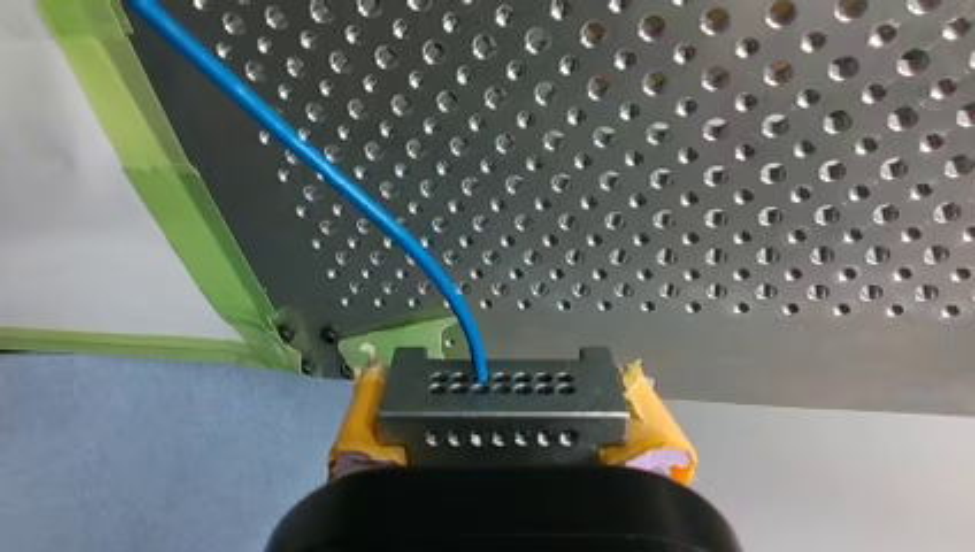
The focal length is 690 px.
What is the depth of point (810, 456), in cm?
37.1
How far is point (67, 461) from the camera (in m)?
0.556
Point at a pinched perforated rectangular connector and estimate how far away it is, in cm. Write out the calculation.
Location: (539, 417)
Edge pixels: (380, 405), (626, 405)
Apparent span = 626 - 380 = 246 px
Actual span ≈ 4.4 cm
Depth = focal length × actual span / apparent span = 690 × 4.4 / 246 = 12.3 cm
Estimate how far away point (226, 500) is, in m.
0.548
